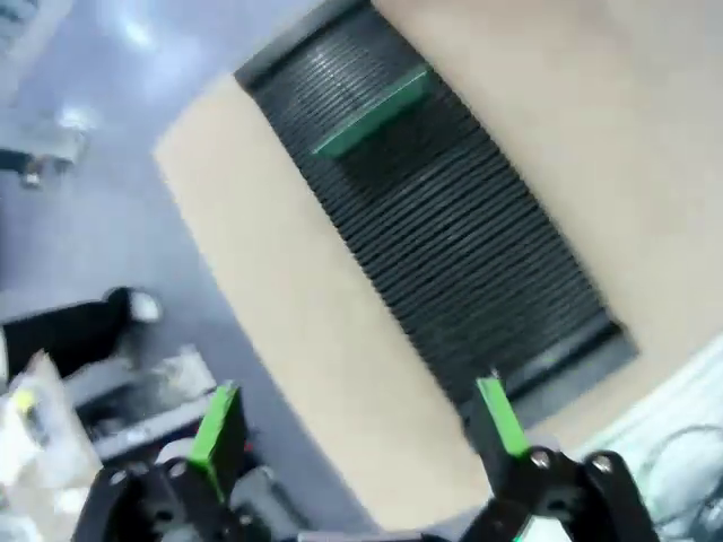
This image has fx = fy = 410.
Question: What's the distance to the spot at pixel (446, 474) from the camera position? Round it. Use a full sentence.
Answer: The spot at pixel (446, 474) is at a depth of 40 centimetres.

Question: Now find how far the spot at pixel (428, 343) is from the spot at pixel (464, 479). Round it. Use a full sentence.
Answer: From the spot at pixel (464, 479) to the spot at pixel (428, 343) it is 16 centimetres.

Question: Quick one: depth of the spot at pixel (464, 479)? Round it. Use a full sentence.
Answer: From the lens, the spot at pixel (464, 479) is about 39 centimetres away.

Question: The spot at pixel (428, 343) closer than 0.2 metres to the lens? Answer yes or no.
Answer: No.

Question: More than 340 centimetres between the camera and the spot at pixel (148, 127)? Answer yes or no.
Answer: No.

